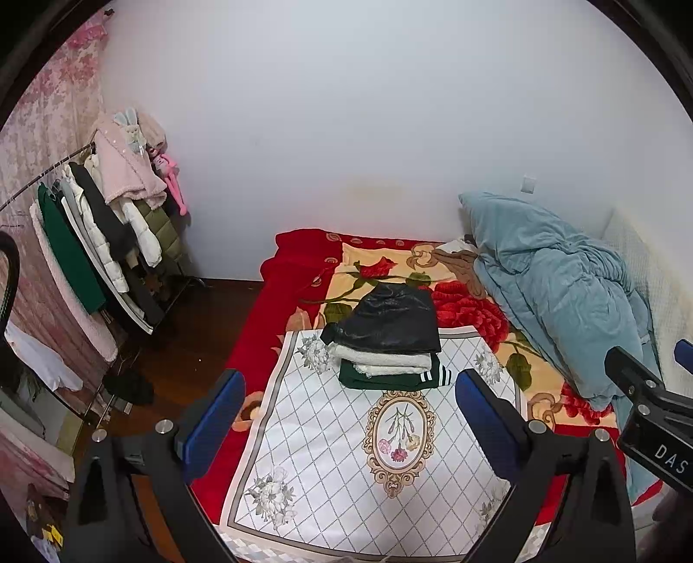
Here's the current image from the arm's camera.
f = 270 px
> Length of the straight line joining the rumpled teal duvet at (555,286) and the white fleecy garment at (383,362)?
0.852 metres.
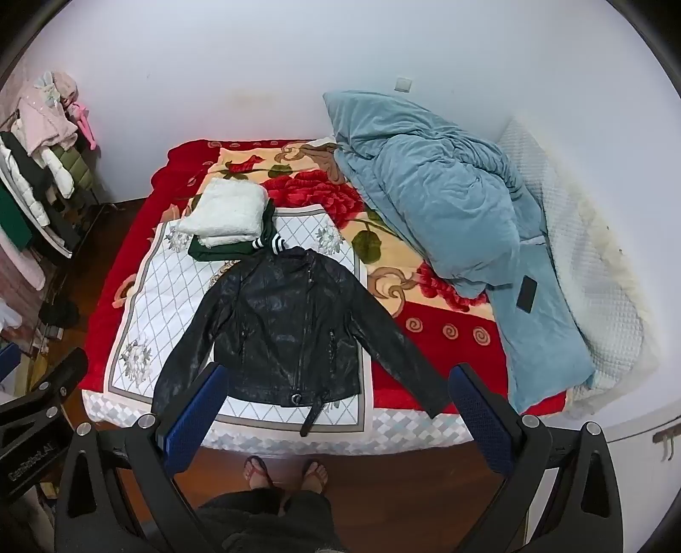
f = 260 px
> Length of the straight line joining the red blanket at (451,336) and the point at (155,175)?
2.012 metres.
